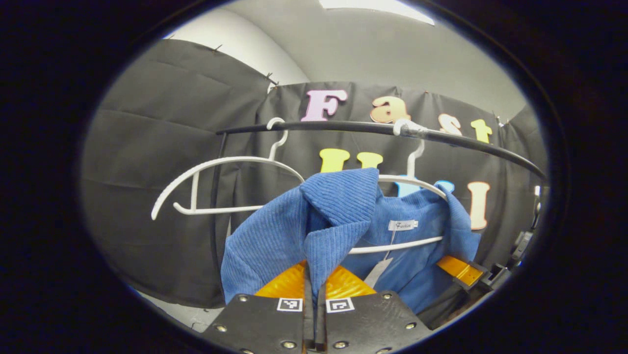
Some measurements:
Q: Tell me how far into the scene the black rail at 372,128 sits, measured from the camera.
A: 21.8 centimetres
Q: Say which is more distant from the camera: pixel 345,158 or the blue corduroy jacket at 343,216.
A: pixel 345,158
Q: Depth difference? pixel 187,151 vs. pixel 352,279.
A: 55.7 centimetres
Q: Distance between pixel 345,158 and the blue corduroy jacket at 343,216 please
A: 72.7 centimetres
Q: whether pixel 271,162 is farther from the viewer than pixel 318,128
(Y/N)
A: Y
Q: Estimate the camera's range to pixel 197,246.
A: 62.1 centimetres
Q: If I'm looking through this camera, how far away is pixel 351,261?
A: 20.7 centimetres
